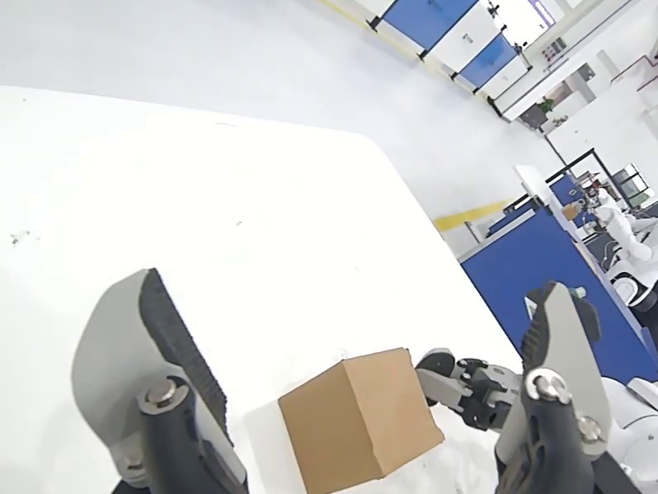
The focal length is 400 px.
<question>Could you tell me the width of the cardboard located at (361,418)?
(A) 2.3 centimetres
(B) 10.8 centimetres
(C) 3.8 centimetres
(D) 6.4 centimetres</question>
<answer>(B) 10.8 centimetres</answer>
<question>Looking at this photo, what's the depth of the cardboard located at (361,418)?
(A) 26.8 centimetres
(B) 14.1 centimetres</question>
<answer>(A) 26.8 centimetres</answer>
